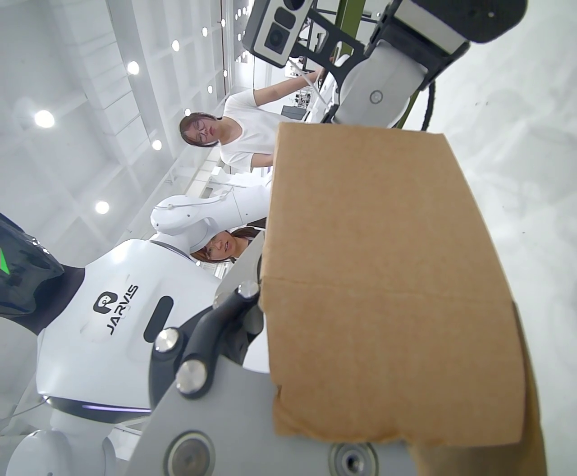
**I need the actual distance from the carton @ (387, 279) to the point at (70, 374), not the on-screen one. Use centimeters. Round it. Leave out the unit.**
41

**Quick sanity check: the carton @ (387, 279) more than 3.5 centimetres out from the camera? (Y/N)**
Y

**From where the camera is, is the point at (364, 207) the more distant one compared to the point at (158, 258)? (Y/N)**
N

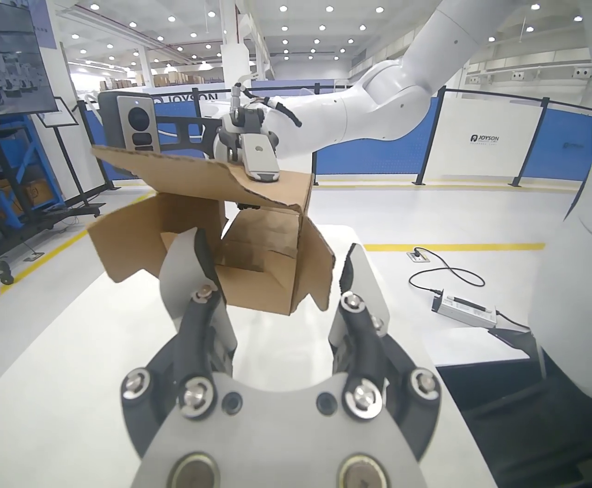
**I need the actual distance from the point at (295, 440) to the point at (169, 72), not the on-screen one. Use centimeters. Round it. Leave out the unit.**
629

**Quick sanity check: the point at (169, 72) more than 200 centimetres out from the camera? (Y/N)**
Y

**From where the camera is, is the point at (317, 211) the more distant one compared to the point at (455, 278)? (Y/N)**
Y

